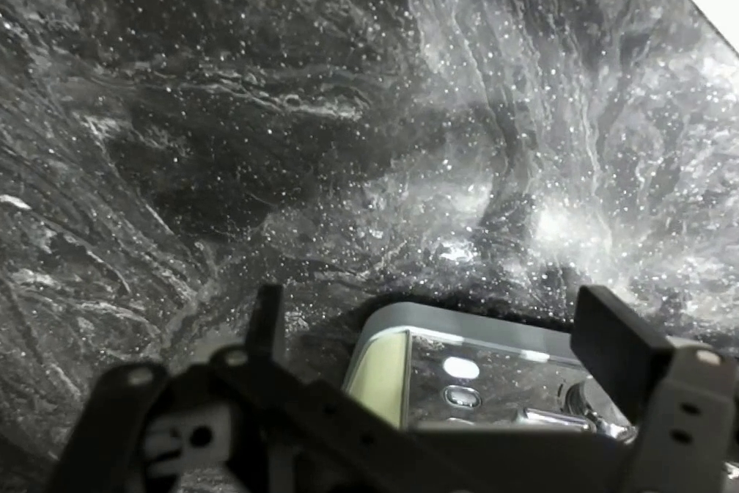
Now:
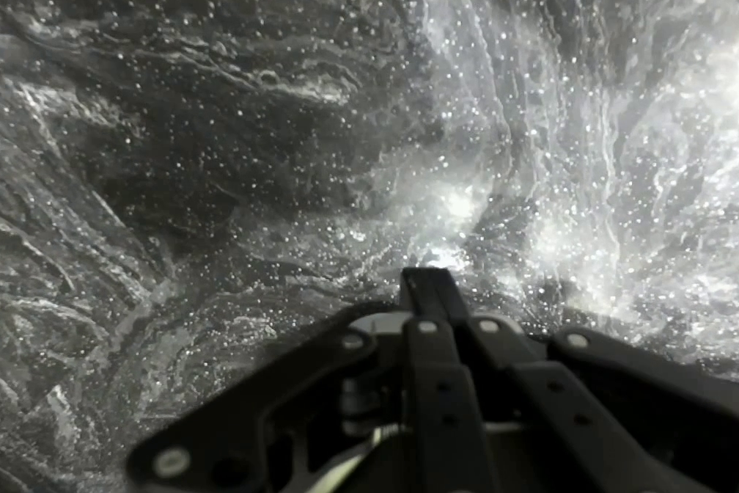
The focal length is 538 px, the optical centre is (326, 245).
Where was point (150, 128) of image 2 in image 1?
[194, 148]
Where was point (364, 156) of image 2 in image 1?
[378, 163]
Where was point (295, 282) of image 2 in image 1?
[323, 278]
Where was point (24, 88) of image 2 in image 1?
[89, 120]
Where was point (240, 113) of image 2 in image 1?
[269, 132]
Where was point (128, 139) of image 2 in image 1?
[176, 158]
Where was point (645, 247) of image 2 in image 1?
[634, 233]
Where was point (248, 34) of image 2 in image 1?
[274, 66]
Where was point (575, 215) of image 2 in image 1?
[568, 206]
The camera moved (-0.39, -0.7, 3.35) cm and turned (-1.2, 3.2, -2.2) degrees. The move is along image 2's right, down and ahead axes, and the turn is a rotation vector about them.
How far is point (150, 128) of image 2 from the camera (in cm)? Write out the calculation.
Same point in image 1: (194, 148)
Lens distortion: small
Without the rotation = (194, 148) rotated by (1.2, -3.2, 2.2) degrees = (165, 129)
Disparity in x = 165 - 150 = 15 px
Pixels from centre = 165 - 326 = -161 px
Depth = (focal length × move right - pixels from centre × move ahead) / disparity = (538 × (-0.39) - (-161) × 3.35) / 15 = (-209.82 - (-539.35)) / 15 = 329.53 / 15 = 22.0 cm
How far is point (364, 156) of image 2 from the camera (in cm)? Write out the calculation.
Same point in image 1: (378, 163)
Lens distortion: small
Without the rotation = (378, 163) rotated by (1.2, -3.2, 2.2) degrees = (351, 153)
Disparity in x = 351 - 364 = -13 px
Pixels from centre = 351 - 326 = 25 px
Depth = (focal length × move right - pixels from centre × move ahead) / disparity = (538 × (-0.39) - 25 × 3.35) / (-13) = (-209.82 - 83.75) / (-13) = -293.57 / (-13) = 22.6 cm
